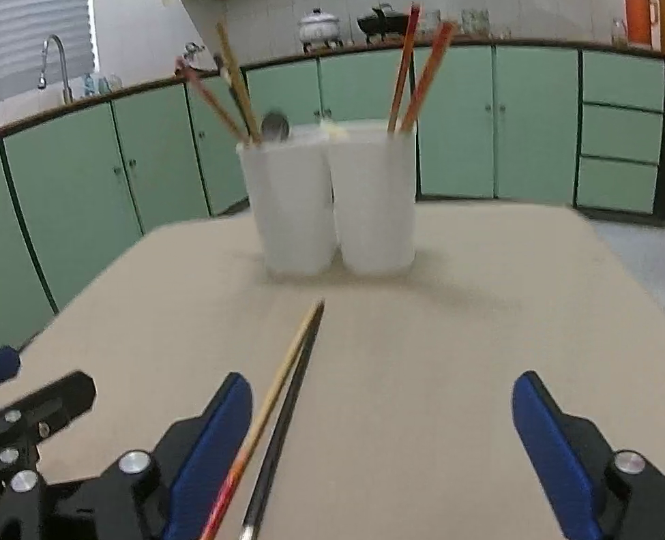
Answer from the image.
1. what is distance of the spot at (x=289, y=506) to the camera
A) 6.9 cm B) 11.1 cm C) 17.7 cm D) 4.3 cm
C)
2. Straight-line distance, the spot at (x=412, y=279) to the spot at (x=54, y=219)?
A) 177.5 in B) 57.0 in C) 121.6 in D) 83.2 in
B)
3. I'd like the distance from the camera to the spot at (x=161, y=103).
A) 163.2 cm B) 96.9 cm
A)
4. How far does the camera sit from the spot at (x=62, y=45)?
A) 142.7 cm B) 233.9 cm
A)
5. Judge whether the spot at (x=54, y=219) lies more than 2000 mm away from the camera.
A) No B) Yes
A)
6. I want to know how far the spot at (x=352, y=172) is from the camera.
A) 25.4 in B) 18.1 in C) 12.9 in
C)
